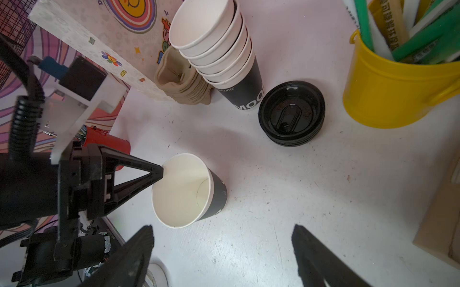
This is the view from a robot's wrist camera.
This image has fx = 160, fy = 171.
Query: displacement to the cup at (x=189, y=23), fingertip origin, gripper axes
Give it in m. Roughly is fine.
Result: Left: 0.04 m / up: 0.12 m / forward: 0.19 m
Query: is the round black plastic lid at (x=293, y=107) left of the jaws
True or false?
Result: False
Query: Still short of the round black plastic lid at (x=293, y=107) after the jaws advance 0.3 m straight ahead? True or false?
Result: False
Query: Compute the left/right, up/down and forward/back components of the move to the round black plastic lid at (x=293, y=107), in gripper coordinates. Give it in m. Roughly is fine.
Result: Right: 0.11 m / up: 0.02 m / forward: 0.19 m
